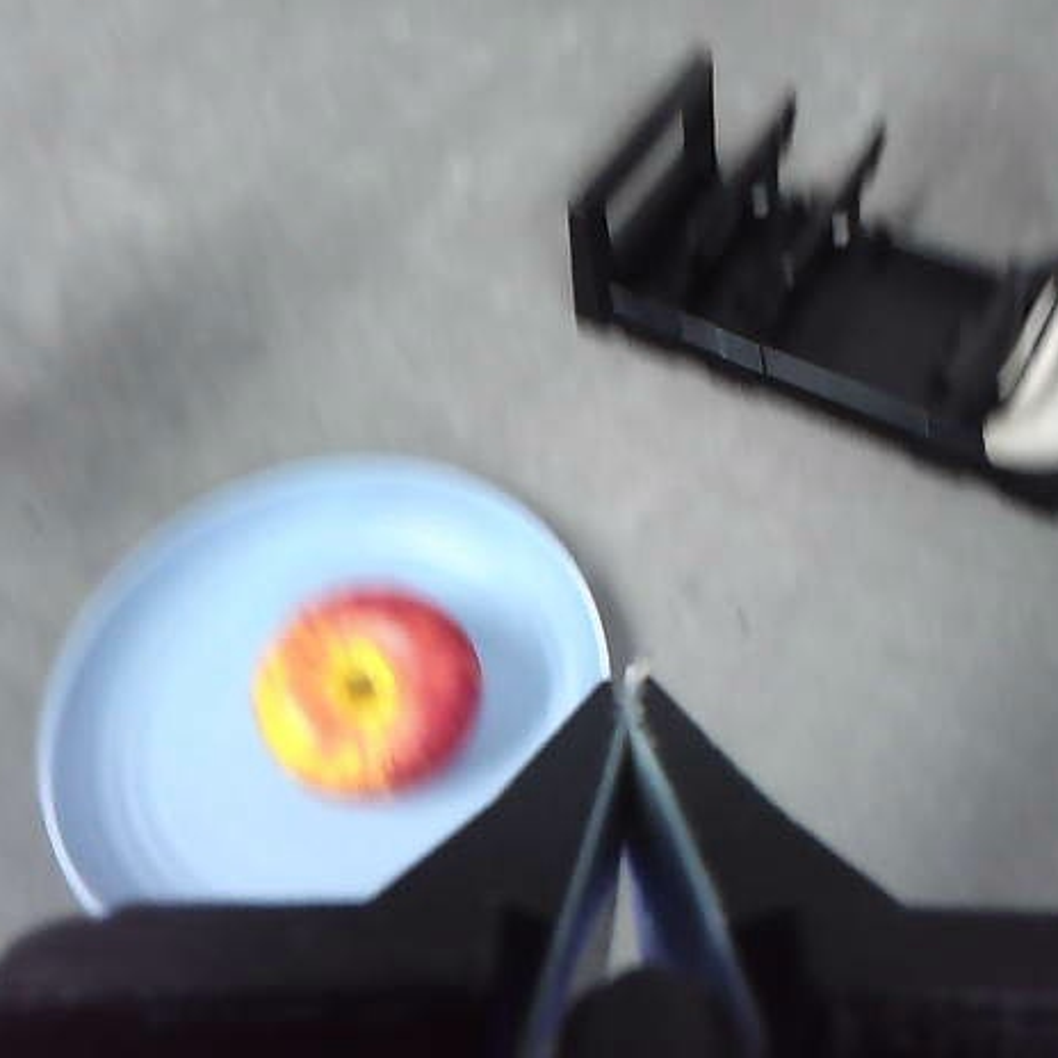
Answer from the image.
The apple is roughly 6.9cm across.
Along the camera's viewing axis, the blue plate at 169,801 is 37.0cm out.
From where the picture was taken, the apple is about 33.3cm away.
